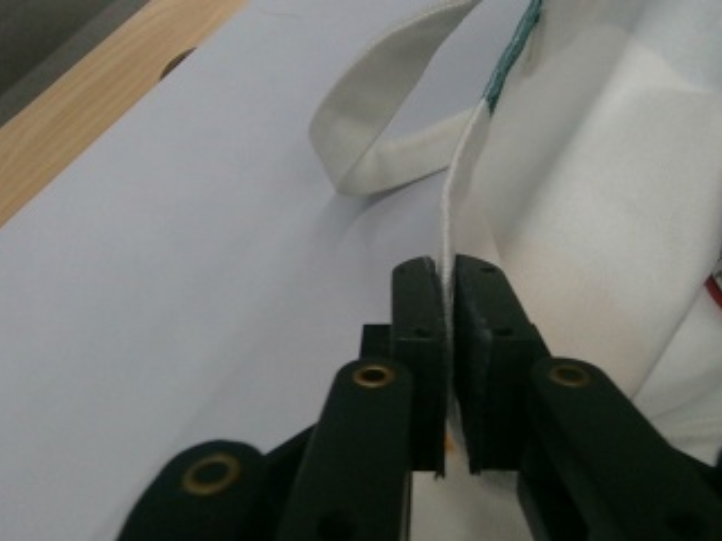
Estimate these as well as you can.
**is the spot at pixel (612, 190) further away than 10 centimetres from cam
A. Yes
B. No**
A.

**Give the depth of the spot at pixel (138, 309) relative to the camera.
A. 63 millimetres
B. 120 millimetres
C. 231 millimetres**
C.

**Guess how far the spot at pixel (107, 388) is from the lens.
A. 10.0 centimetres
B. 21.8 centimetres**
B.

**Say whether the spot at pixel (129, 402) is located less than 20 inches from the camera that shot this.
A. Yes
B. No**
A.

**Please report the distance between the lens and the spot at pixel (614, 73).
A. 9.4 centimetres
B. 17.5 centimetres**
B.

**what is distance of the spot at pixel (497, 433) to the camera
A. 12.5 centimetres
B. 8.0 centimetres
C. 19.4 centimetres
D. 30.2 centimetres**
B.

